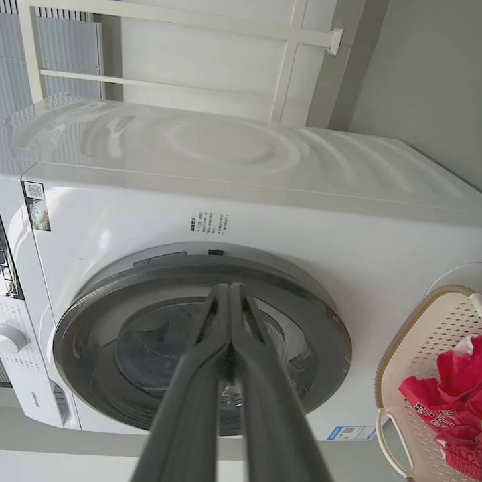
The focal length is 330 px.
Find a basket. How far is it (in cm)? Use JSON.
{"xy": [456, 313], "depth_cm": 47.2}
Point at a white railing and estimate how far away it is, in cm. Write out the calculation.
Pixel: (290, 32)
Opposite edges: (26, 61), (293, 61)
Apparent size = 293 − 26 = 267 px
Physical size ≈ 87.6 cm
Depth = focal length × physical size / apparent size = 330 × 87.6 / 267 = 108.3 cm
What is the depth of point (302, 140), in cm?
67.3
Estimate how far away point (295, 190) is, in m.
0.456
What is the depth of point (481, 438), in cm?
39.4
